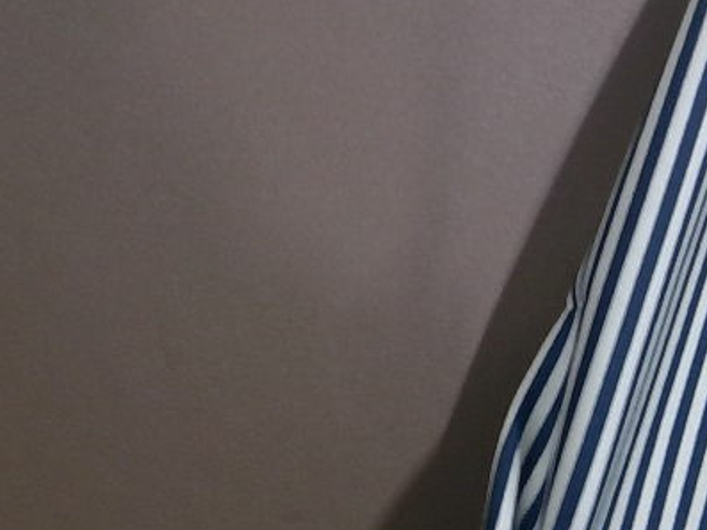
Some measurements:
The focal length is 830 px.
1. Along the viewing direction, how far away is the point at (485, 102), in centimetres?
The point at (485, 102) sits about 19.1 cm away.
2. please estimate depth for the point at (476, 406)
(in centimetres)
Maybe 18.9 cm.
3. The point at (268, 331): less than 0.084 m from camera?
No
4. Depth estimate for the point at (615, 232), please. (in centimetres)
Estimated at 16.4 cm.
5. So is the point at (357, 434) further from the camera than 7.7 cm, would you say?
Yes
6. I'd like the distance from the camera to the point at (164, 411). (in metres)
0.181 m.
